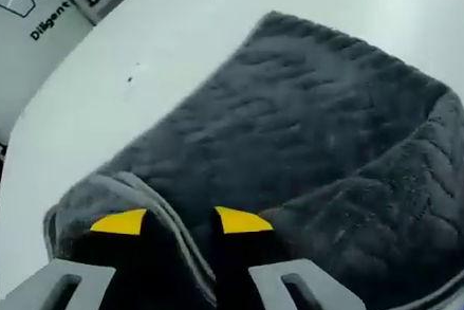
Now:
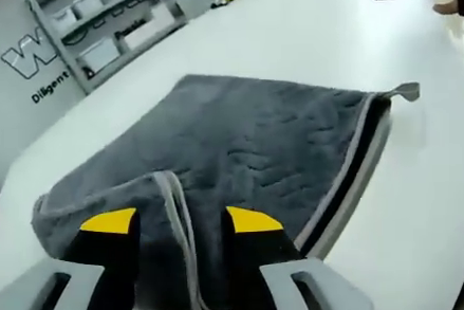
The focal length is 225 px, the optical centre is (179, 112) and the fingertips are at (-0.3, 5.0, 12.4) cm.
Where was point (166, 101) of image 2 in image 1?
[244, 55]
